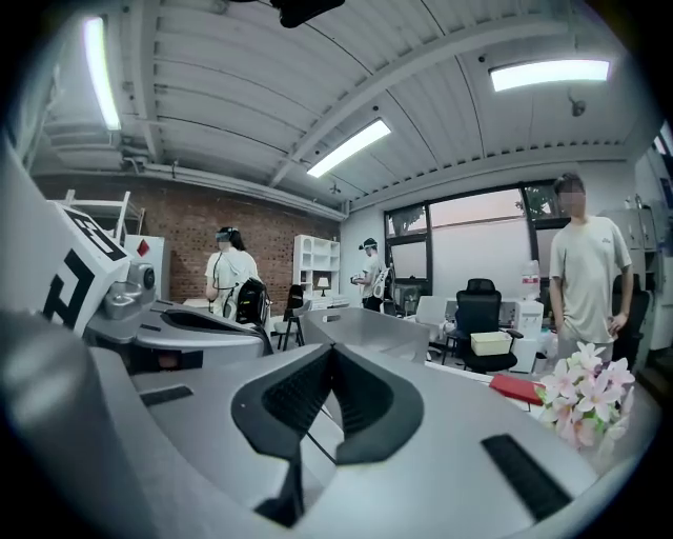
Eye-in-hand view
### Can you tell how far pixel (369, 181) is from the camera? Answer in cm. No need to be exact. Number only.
271

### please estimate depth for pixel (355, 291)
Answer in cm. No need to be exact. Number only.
340

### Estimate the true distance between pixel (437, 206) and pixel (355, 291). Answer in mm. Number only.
2332

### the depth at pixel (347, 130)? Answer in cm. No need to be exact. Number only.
157

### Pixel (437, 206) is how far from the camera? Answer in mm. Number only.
2516

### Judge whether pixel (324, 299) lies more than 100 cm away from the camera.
Yes

